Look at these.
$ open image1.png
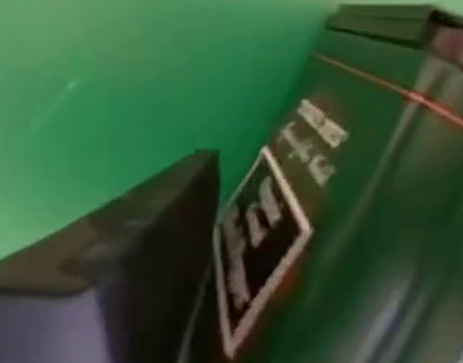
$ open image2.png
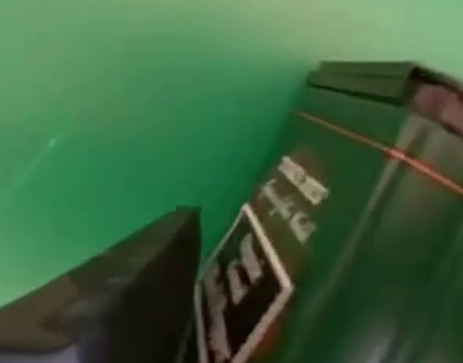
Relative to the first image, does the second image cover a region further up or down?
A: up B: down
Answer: A
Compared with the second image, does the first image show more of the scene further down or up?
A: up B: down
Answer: B
